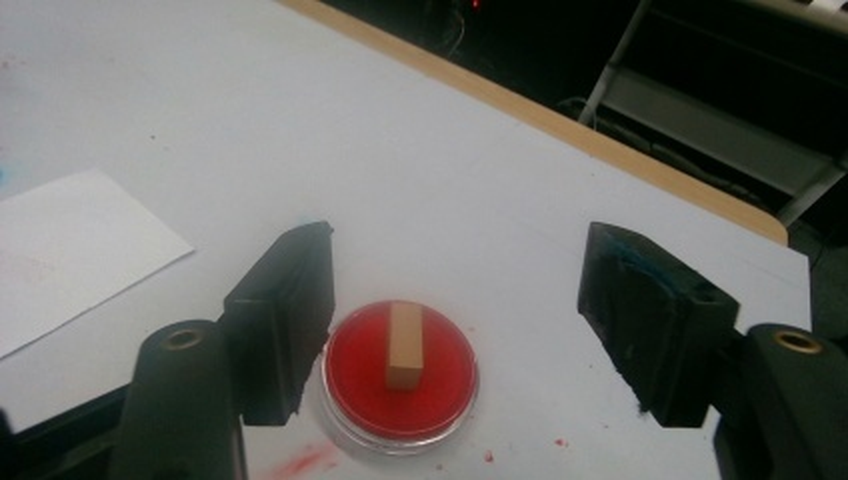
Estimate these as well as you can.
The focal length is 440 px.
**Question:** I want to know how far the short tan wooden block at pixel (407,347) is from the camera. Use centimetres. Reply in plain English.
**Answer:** The camera is separated from the short tan wooden block at pixel (407,347) by 19.7 centimetres.

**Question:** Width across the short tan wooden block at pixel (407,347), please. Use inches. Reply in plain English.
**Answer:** The real width of the short tan wooden block at pixel (407,347) is roughly 0.6 inches.

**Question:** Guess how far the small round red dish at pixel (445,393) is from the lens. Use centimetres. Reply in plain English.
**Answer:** From the lens, the small round red dish at pixel (445,393) is about 20.9 centimetres away.

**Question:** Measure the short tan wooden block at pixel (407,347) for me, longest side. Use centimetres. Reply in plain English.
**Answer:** The length of the short tan wooden block at pixel (407,347) is about 4.0 centimetres.

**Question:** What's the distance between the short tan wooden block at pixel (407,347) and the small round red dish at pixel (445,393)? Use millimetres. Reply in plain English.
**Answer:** A straight line from the short tan wooden block at pixel (407,347) to the small round red dish at pixel (445,393) would be 33 millimetres long.

